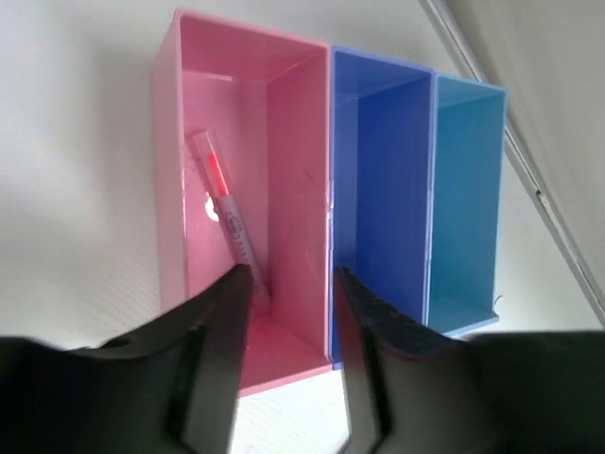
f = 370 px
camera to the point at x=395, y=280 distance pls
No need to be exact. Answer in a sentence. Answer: From the viewpoint of this photo, the point at x=395, y=280 is 0.25 metres away.
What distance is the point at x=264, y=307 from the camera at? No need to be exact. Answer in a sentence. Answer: In this image, the depth of the point at x=264, y=307 is roughly 0.25 metres.
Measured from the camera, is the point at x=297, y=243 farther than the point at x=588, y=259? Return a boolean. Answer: False
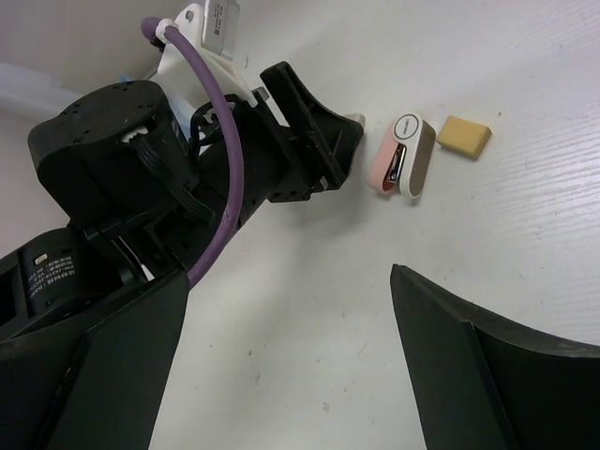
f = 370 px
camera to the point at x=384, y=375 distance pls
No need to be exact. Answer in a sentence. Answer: From the viewpoint of this photo, the point at x=384, y=375 is 0.30 metres away.
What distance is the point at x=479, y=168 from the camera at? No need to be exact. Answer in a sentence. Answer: In this image, the depth of the point at x=479, y=168 is roughly 0.27 metres.
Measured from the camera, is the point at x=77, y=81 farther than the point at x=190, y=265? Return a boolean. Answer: True
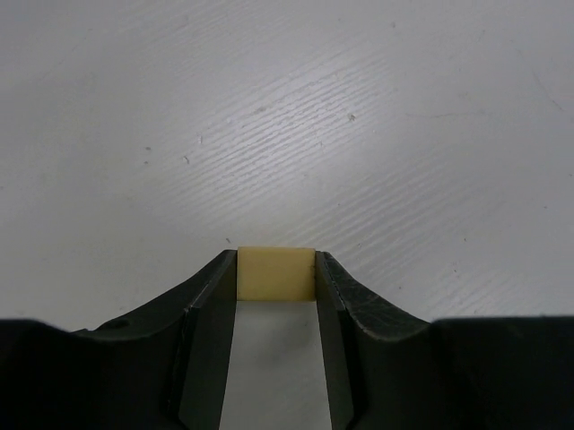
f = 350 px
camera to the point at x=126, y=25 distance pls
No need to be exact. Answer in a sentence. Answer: From the viewpoint of this photo, the point at x=126, y=25 is 0.17 metres away.
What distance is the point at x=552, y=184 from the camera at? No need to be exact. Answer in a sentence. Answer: In this image, the depth of the point at x=552, y=184 is roughly 0.18 metres.
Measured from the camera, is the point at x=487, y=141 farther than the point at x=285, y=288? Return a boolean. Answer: True
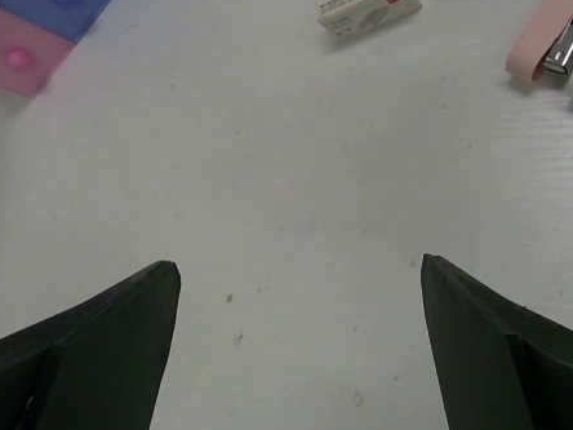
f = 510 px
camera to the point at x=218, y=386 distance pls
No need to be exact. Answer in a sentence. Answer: From the viewpoint of this photo, the point at x=218, y=386 is 0.34 metres away.
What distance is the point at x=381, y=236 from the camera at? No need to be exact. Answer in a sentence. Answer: In this image, the depth of the point at x=381, y=236 is roughly 0.29 metres.
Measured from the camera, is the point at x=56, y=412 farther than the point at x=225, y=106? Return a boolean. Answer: False
